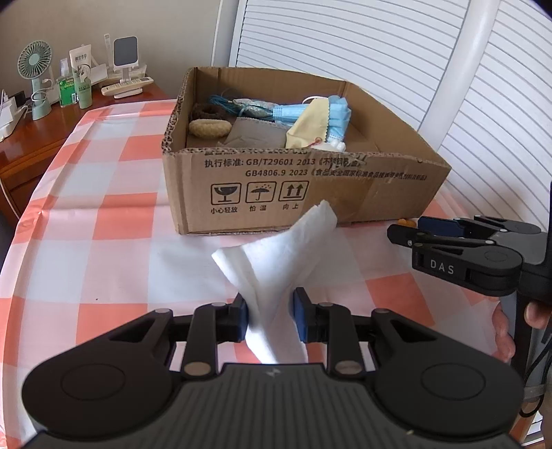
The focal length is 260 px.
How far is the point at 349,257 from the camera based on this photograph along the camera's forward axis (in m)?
0.204

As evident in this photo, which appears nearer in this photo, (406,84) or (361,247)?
(361,247)

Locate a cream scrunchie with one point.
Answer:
[209,127]

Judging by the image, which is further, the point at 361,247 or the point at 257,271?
the point at 361,247

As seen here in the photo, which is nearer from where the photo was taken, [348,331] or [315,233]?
[348,331]

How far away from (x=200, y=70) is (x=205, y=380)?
1.173 ft

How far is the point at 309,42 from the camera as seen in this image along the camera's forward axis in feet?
1.721

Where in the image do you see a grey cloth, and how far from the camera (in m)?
[255,135], 0.240 m

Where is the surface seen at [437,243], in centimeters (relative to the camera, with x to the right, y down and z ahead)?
(12.2, 0.9, 16.2)

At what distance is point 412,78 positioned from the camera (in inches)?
14.90

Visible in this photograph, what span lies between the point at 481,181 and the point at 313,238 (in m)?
0.385

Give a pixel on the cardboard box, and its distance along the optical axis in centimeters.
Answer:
[345,193], 19.3 centimeters

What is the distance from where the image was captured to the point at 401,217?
239 millimetres

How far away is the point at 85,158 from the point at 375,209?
315 millimetres

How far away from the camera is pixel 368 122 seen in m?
0.319

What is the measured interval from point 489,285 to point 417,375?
10.8 cm

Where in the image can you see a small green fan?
[35,66]

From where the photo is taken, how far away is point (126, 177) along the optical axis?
22.3cm

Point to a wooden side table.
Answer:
[31, 138]

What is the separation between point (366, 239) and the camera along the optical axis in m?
0.224

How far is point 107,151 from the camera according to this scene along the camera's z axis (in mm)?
245

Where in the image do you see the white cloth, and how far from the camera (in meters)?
(276,263), 0.131 meters

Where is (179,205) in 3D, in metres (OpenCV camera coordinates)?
(-0.062, -0.017, 0.164)
